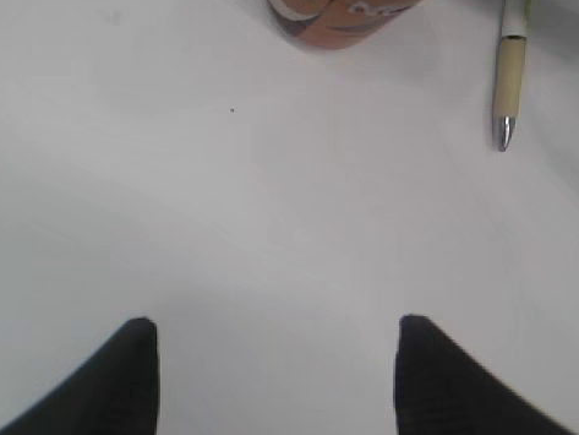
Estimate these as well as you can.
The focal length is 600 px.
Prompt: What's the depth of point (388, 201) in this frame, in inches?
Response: I'd say 11.2 in.

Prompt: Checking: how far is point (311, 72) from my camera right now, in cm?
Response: It's about 27.1 cm away.

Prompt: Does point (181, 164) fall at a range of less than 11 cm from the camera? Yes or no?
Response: No.

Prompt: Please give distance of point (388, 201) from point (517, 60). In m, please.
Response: Straight line: 0.093 m.

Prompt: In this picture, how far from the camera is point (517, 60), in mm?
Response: Roughly 293 mm from the viewpoint.

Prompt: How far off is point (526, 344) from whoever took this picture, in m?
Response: It's 0.307 m away.

